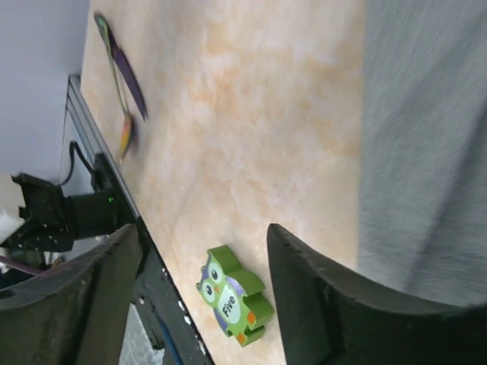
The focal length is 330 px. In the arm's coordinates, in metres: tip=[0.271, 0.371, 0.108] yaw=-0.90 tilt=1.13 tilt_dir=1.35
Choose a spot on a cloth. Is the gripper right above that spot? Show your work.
Cloth: at (447, 192)
Spot straight below the gripper: (320, 211)
Error right in the picture ≈ 0.068 m
Error up in the picture ≈ 0.019 m
Picture right, in the arm's axes = (cos(yaw), sin(yaw)) = (cos(-0.90), sin(-0.90)) = (0.622, -0.783)
Picture up, in the arm's axes = (-sin(yaw), cos(yaw)) = (0.783, 0.622)
Move = error right × picture right + error up × picture up = 0.068 × (0.622, -0.783) + 0.019 × (0.783, 0.622) = (0.057, -0.041) m
Goal = tip + move = (0.271, 0.371) + (0.057, -0.041) = (0.328, 0.330) m
Length of the move = √(0.057² + (-0.041)²) = 0.070 m
Lined up (within 0.02 m)? 0.070 ≥ 0.02, so no
